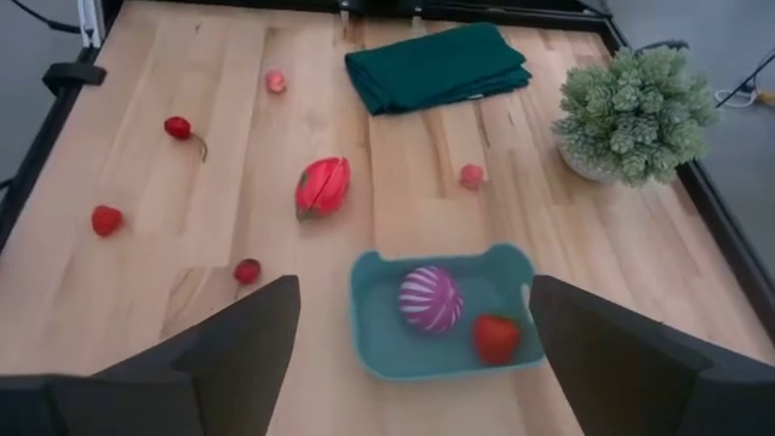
Output the position of the purple striped ball minus the position of the fingertips, along camera axes x right, y down, z forward, in mm. 27, 43, 215
Tell me the x, y, z offset in mm from the gripper's fingertips to the teal tupperware, along camera axes x right, y down, z forward. 7, 95, 220
